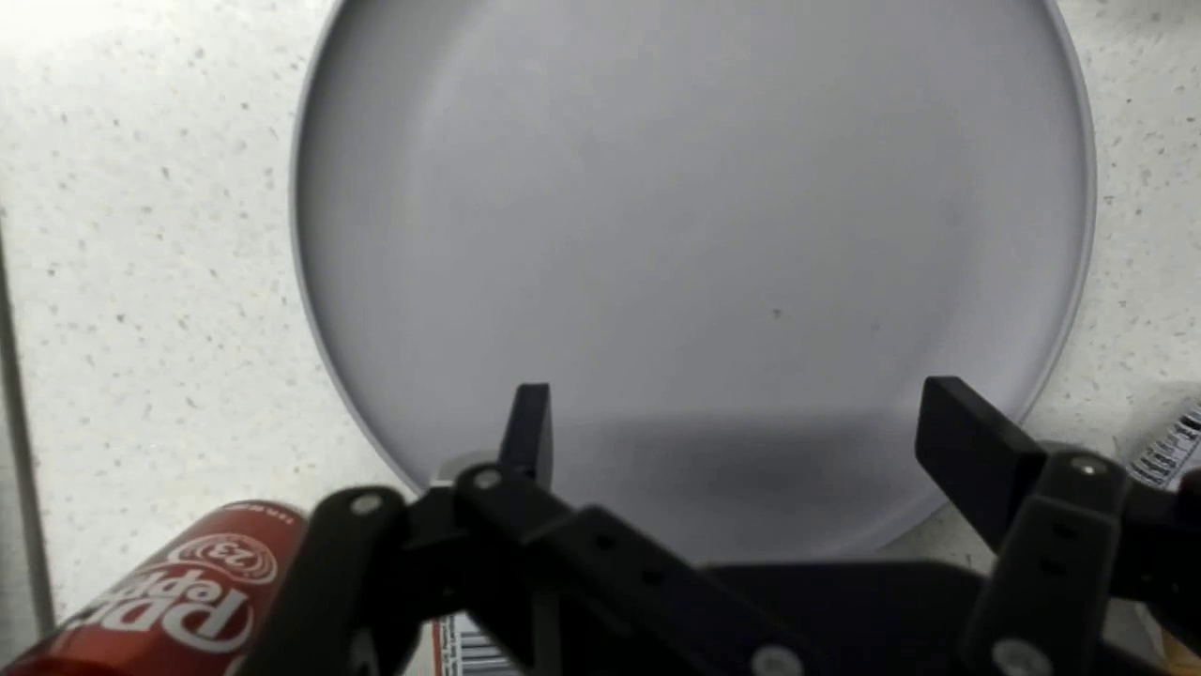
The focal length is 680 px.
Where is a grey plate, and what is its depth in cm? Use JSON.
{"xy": [710, 209], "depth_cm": 23.8}
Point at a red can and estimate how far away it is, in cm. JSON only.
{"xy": [173, 622], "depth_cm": 17.8}
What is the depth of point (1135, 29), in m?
0.237
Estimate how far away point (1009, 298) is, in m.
0.243
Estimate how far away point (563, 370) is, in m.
0.245
